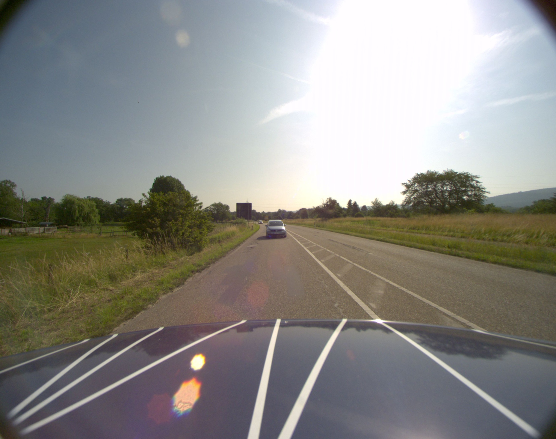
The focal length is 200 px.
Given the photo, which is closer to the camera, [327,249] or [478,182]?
[327,249]

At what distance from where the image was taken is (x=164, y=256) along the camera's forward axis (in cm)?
820

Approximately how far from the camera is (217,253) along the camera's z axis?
9996mm

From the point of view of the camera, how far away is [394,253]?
8.69 m

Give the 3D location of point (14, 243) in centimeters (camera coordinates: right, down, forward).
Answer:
(-4139, 340, 3051)

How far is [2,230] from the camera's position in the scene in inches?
1729

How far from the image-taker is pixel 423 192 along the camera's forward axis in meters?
55.5

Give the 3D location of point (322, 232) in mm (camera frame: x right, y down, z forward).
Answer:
(4864, 1183, 21720)

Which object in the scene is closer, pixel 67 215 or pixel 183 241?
pixel 183 241

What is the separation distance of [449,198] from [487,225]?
53074 millimetres

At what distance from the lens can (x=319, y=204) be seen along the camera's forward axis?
5733cm

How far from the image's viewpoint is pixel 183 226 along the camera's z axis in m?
10.3

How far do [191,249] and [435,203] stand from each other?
6805cm

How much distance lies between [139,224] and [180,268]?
5.07 metres

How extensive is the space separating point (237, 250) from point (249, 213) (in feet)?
94.4

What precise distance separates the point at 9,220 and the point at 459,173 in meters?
114

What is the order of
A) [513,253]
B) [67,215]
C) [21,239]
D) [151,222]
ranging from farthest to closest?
[67,215]
[21,239]
[151,222]
[513,253]

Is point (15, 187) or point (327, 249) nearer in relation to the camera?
point (327, 249)

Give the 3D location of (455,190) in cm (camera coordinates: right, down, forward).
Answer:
(4725, -836, 5236)

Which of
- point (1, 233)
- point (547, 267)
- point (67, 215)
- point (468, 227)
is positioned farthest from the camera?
point (67, 215)

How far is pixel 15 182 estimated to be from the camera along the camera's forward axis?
5342 centimetres

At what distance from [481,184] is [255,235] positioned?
6666cm

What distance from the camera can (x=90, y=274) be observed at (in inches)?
210
